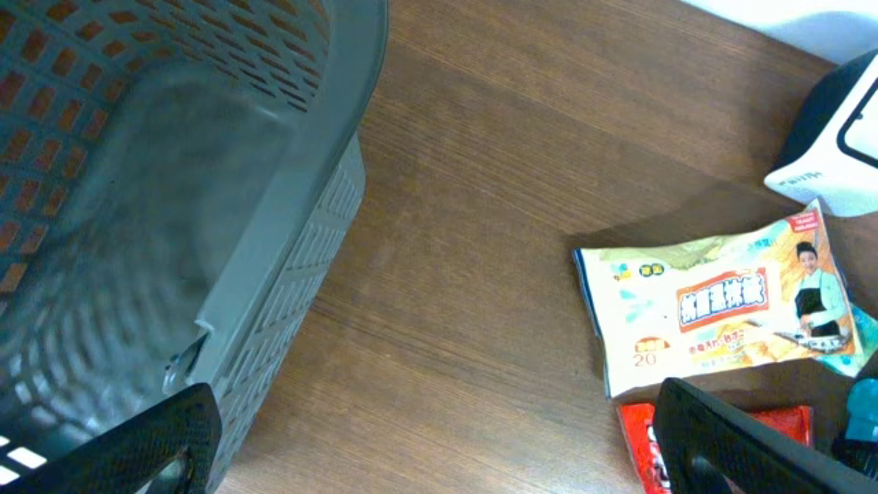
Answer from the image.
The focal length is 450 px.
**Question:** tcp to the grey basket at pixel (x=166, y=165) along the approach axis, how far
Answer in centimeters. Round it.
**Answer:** 32 centimeters.

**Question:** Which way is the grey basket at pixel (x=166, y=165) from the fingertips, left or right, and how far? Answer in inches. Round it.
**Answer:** 10 inches left.

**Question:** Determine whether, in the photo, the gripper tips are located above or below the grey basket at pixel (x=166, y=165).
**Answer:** Below.

